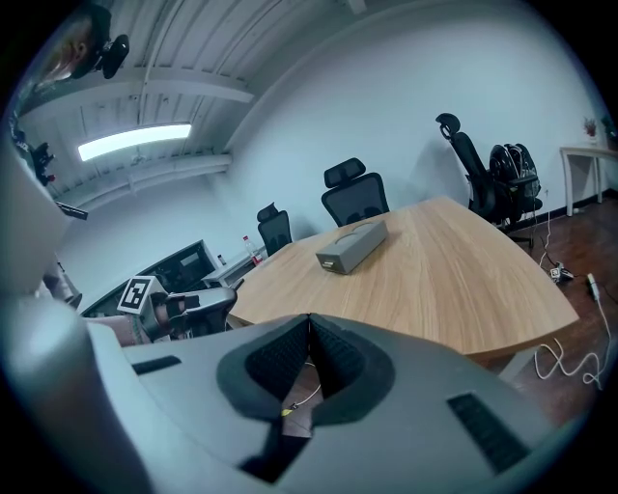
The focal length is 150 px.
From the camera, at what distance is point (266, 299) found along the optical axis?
0.48 m

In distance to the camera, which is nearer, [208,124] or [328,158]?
[328,158]

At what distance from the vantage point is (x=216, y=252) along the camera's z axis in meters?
2.54

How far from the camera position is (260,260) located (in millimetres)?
963

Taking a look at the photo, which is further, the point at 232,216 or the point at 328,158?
the point at 232,216

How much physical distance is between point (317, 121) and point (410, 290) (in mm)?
1896

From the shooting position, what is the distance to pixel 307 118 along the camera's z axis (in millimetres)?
1399

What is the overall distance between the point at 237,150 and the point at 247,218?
49.80 inches

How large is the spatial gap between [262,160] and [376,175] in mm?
1690

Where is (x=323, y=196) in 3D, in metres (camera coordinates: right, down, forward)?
(0.128, -0.422, 1.213)

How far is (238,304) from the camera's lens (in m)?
0.53

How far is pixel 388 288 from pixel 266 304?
0.36 meters

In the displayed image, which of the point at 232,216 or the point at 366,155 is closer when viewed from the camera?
the point at 366,155

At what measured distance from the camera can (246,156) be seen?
2059 millimetres

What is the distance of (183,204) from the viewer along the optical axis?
2173mm

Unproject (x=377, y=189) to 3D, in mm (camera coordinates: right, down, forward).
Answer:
(557, -457, 1089)

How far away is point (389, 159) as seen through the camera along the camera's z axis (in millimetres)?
1225

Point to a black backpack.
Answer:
[514, 174]
